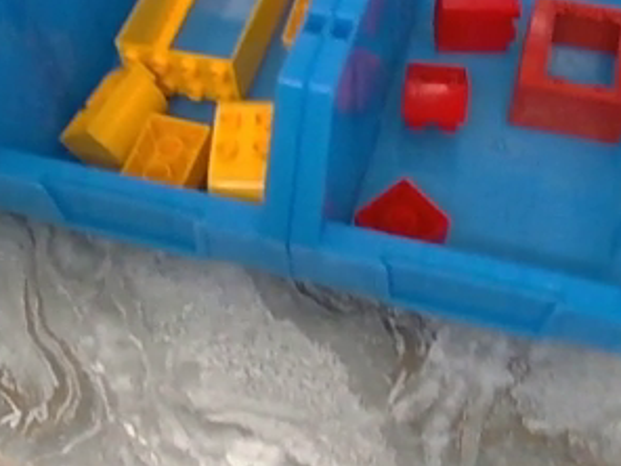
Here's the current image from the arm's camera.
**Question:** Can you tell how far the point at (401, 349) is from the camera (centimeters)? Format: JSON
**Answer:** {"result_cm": 37}

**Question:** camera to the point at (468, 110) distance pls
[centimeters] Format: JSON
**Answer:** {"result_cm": 44}

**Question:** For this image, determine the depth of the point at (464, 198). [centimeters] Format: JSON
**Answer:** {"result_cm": 41}

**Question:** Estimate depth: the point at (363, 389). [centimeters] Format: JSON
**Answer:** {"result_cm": 36}

